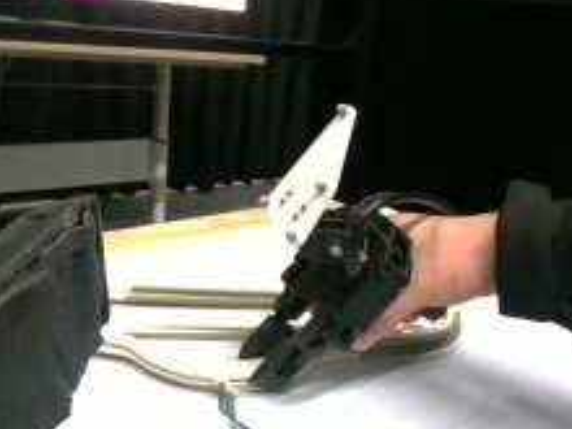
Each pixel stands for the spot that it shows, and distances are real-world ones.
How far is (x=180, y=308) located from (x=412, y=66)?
1.286m

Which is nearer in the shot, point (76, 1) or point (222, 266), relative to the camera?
point (222, 266)

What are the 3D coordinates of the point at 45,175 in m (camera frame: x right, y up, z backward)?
(-0.783, 0.127, -1.843)

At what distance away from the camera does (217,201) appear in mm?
2645

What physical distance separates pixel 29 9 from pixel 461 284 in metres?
1.781

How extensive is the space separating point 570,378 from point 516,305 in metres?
0.132

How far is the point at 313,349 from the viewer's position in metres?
0.362

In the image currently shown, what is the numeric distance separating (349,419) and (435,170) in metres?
1.216

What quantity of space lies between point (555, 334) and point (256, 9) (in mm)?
2319

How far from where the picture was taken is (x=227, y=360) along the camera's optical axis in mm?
413

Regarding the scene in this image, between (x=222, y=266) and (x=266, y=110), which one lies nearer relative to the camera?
(x=222, y=266)

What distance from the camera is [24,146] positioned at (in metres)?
1.771

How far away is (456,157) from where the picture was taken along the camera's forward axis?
4.743ft

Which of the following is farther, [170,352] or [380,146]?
[380,146]

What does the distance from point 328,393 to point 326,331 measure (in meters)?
0.063

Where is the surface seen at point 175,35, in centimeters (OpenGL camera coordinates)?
(-26.3, 42.9, -134.6)

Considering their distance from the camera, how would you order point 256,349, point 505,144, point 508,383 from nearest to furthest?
1. point 256,349
2. point 508,383
3. point 505,144

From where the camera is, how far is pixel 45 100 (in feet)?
6.826

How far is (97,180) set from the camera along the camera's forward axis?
6.411 feet

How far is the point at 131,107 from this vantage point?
2309 millimetres

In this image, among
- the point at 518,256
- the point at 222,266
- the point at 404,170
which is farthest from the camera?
the point at 404,170

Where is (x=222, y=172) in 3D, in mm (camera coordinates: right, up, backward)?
(-314, 206, -2801)

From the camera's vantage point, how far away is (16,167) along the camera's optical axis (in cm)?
178.0
